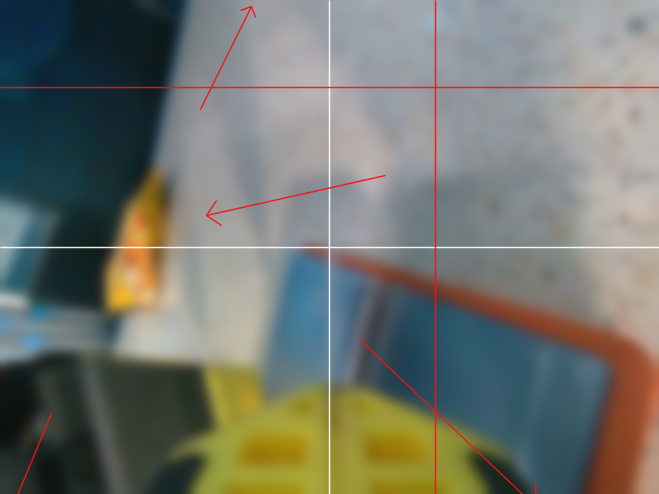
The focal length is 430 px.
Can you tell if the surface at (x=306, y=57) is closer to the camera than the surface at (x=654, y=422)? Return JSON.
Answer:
{"answer": false}
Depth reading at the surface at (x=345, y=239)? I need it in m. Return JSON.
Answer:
{"answer_m": 0.174}
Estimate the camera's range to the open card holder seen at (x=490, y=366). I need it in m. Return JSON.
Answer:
{"answer_m": 0.100}
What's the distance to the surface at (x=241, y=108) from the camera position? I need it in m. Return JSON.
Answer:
{"answer_m": 0.304}
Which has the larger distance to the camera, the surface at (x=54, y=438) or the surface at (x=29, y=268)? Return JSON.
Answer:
{"answer": "surface at (x=29, y=268)"}
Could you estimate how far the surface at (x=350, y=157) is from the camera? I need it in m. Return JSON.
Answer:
{"answer_m": 0.182}
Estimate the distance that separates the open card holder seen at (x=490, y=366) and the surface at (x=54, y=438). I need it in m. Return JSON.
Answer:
{"answer_m": 0.120}
